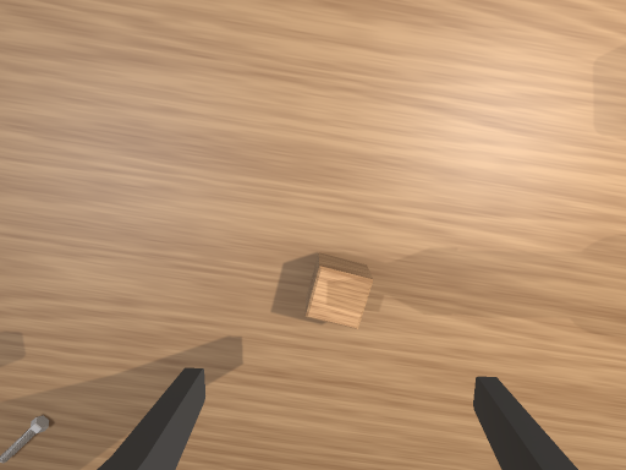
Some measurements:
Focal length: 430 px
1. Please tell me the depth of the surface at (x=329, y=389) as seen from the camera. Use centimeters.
29.0 cm
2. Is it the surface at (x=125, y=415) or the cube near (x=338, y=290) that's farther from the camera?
The surface at (x=125, y=415)
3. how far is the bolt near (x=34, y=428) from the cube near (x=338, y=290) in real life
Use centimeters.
22.7 cm
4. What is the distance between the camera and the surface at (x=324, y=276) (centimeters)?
23.8 cm
